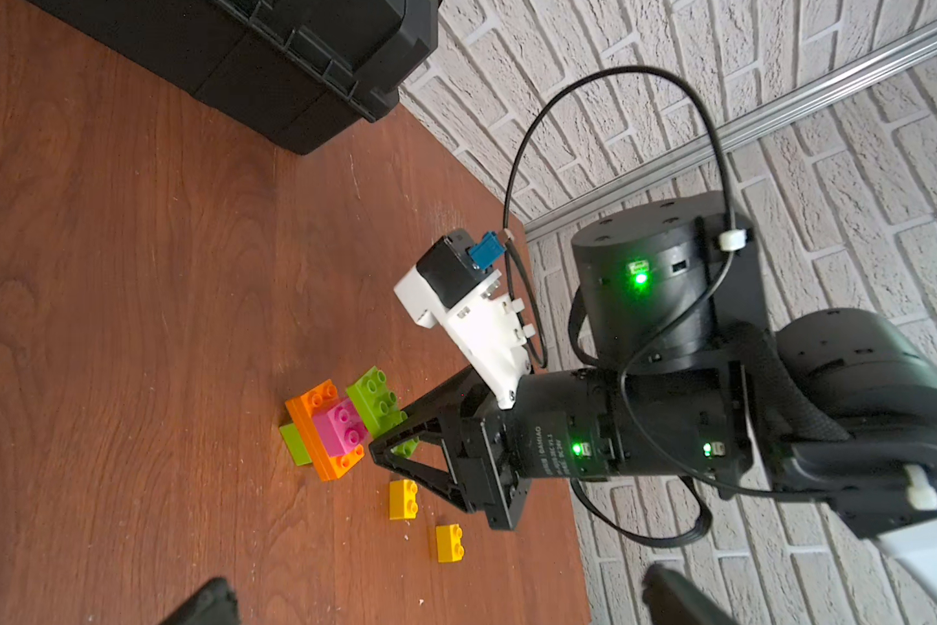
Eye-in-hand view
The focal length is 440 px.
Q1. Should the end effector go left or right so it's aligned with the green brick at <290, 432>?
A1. Left.

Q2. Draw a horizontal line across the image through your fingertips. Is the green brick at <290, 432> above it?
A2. Yes.

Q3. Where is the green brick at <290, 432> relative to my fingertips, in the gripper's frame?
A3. 12.0 cm to the left; 12.2 cm down; 20.6 cm forward.

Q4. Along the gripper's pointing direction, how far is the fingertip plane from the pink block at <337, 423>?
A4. Approximately 19.5 cm.

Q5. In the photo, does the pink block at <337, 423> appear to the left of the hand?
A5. Yes.

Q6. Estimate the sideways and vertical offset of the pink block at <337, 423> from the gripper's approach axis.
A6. 8.0 cm to the left; 10.6 cm down.

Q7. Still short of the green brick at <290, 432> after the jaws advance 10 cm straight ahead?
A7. Yes.

